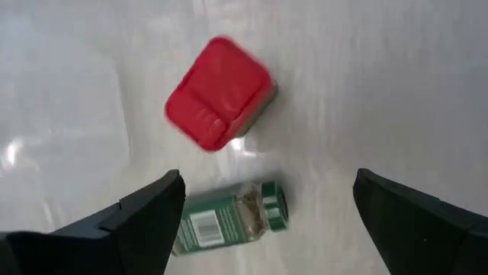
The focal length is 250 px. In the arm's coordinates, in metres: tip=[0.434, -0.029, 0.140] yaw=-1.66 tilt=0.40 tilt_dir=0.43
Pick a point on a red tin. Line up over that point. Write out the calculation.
Red tin: pixel (219, 93)
Spot straight below the gripper: (285, 161)
Error right in the image ≈ -0.034 m
Error up in the image ≈ 0.048 m
Image right, in the arm's axes = (cos(yaw), sin(yaw)) = (cos(-1.66), sin(-1.66)) = (-0.089, -0.996)
Image up, in the arm's axes = (-sin(yaw), cos(yaw)) = (0.996, -0.089)
Move = error right × image right + error up × image up = -0.034 × (-0.089, -0.996) + 0.048 × (0.996, -0.089) = (0.051, 0.030) m
New position = tip + move = (0.434, -0.029) + (0.051, 0.030) = (0.485, 0.001) m
Length of the move = √(0.051² + 0.030²) = 0.059 m
Lined up before moving (within 0.02 m)? 0.059 ≥ 0.02, so no
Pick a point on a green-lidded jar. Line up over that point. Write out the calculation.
Green-lidded jar: pixel (228, 221)
Spot straight below the gripper: (285, 161)
Error right in the image ≈ -0.043 m
Error up in the image ≈ -0.046 m
Image right, in the arm's axes = (cos(yaw), sin(yaw)) = (cos(-1.66), sin(-1.66)) = (-0.089, -0.996)
Image up, in the arm's axes = (-sin(yaw), cos(yaw)) = (0.996, -0.089)
Move = error right × image right + error up × image up = -0.043 × (-0.089, -0.996) + (-0.046) × (0.996, -0.089) = (-0.042, 0.047) m
New position = tip + move = (0.434, -0.029) + (-0.042, 0.047) = (0.392, 0.018) m
Length of the move = √((-0.042)² + 0.047²) = 0.063 m
Lined up before moving (within 0.02 m)? 0.063 ≥ 0.02, so no
